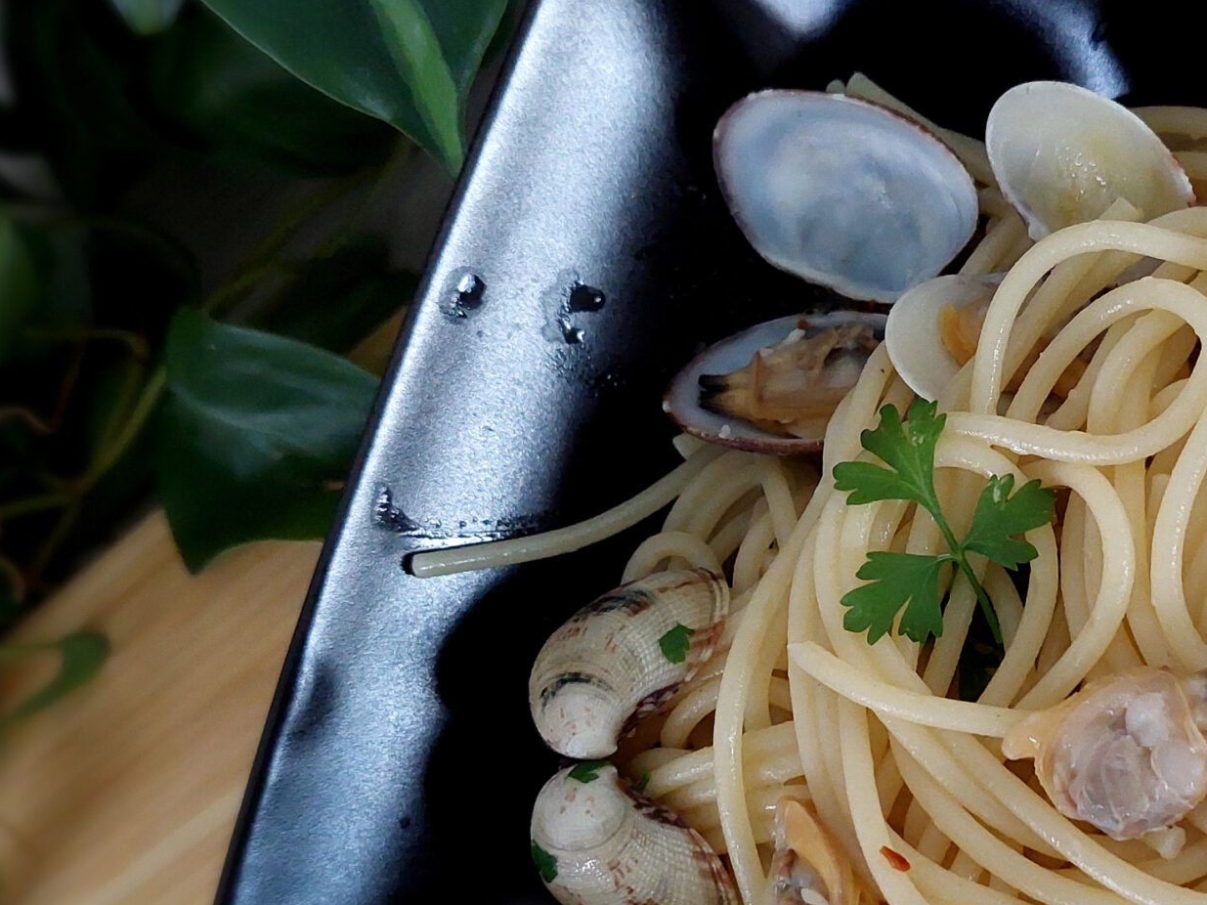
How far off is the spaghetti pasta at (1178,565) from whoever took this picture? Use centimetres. About 21.3 cm from the camera.
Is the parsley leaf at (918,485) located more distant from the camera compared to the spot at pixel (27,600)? No.
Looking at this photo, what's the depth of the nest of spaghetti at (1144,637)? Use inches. 8.5 in from the camera.
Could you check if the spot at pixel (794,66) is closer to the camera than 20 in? Yes.
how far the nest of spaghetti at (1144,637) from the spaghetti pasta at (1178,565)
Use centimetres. Estimated: 0.9 cm.
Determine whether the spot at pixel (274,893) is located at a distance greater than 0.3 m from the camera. No.
